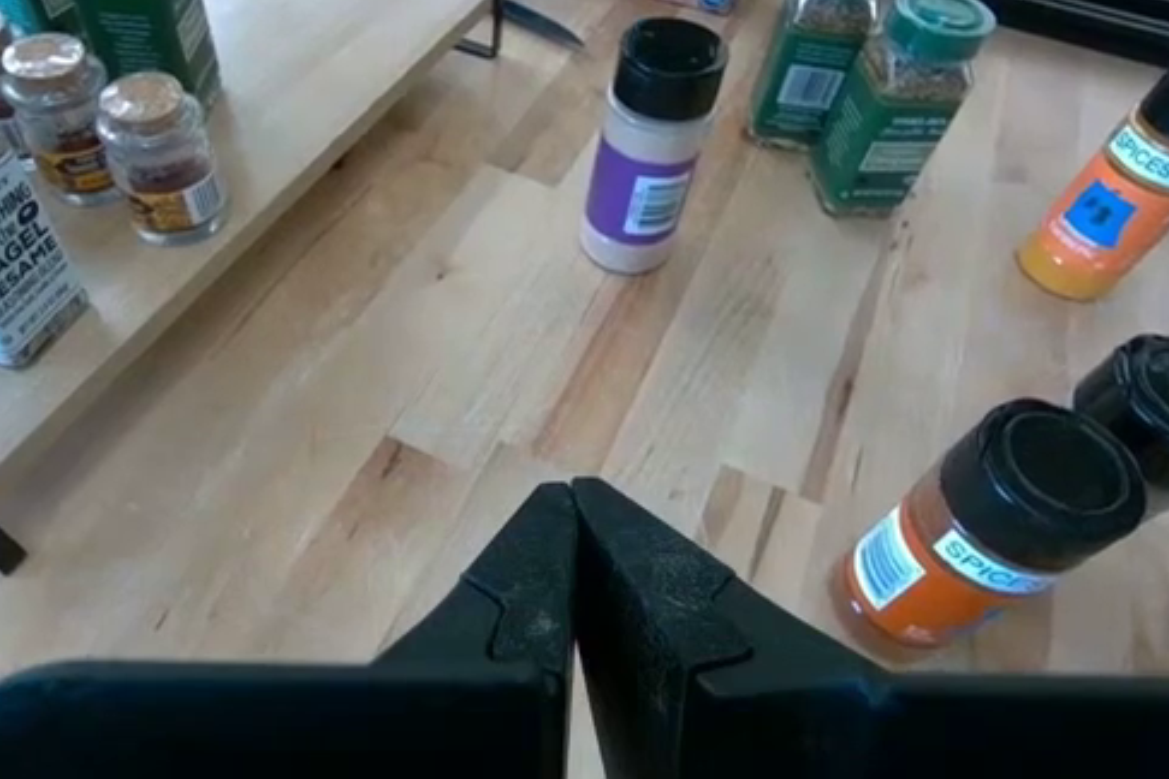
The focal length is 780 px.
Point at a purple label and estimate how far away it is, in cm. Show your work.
Pixel: (636, 198)
Endpoints: (589, 187), (682, 204)
Apparent size = sqrt((682 - 589)**2 + (204 - 187)**2) = 95 px
True size ~ 4.4 cm
Depth = focal length * true size / apparent size = 780 * 4.4 / 95 = 36.1 cm
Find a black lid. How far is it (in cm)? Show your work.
Pixel: (672, 61)
Endpoints: (620, 59), (719, 79)
Apparent size = sqrt((719 - 620)**2 + (79 - 59)**2) = 101 px
True size ~ 4.0 cm
Depth = focal length * true size / apparent size = 780 * 4.0 / 101 = 30.9 cm
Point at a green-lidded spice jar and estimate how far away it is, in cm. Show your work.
Pixel: (908, 87)
Endpoints: (851, 75), (943, 130)
Apparent size = sqrt((943 - 851)**2 + (130 - 75)**2) = 107 px
True size ~ 5.3 cm
Depth = focal length * true size / apparent size = 780 * 5.3 / 107 = 38.6 cm
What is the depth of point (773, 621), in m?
0.065
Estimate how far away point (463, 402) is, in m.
0.343
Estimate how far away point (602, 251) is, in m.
0.388
